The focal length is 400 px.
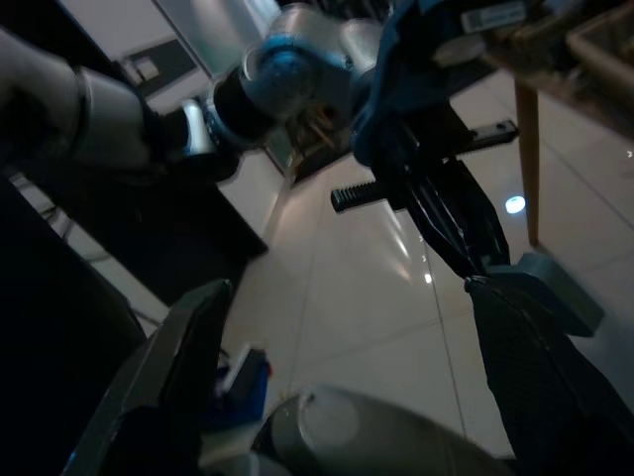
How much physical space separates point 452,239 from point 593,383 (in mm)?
125

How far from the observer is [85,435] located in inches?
2.51

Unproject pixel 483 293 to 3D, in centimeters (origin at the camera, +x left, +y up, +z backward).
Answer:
(-4.2, -1.5, -10.0)

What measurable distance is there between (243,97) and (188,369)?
0.28 metres

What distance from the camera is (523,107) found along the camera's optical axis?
825 mm

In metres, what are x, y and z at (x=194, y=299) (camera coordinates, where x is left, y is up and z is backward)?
(0.028, -0.015, -0.091)

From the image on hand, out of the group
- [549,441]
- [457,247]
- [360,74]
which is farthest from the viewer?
[360,74]

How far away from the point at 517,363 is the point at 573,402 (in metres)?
0.02

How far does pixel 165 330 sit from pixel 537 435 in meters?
0.08

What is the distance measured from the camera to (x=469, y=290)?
113 millimetres

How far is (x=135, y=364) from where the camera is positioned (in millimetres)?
73

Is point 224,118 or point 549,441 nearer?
point 549,441

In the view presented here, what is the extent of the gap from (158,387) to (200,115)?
0.31 metres

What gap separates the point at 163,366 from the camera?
2.81 inches

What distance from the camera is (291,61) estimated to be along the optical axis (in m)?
0.28

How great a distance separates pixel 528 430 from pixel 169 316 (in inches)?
3.04

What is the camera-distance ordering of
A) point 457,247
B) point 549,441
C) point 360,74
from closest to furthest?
point 549,441 → point 457,247 → point 360,74

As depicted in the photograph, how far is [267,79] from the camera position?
301 mm

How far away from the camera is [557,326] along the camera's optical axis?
3.09 inches

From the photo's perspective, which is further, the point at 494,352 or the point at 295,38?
the point at 295,38

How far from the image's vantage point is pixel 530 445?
7.9 cm

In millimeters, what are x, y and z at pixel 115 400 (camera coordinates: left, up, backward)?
(33, -28, -66)
